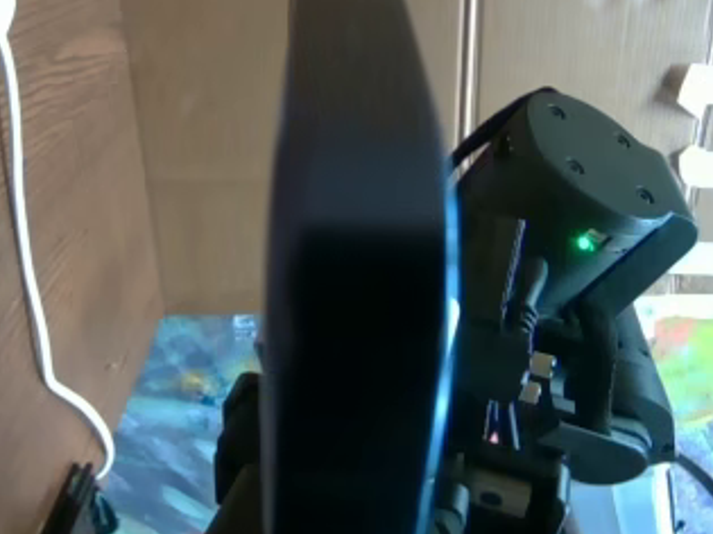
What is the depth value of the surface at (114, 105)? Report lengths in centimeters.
83.1 cm
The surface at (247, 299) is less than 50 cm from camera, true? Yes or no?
no
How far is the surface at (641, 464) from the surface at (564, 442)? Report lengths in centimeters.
3.6 cm
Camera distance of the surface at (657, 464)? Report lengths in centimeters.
30.4 cm
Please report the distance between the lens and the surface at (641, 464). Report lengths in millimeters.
288 mm
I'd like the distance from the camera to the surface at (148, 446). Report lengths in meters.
1.161 m
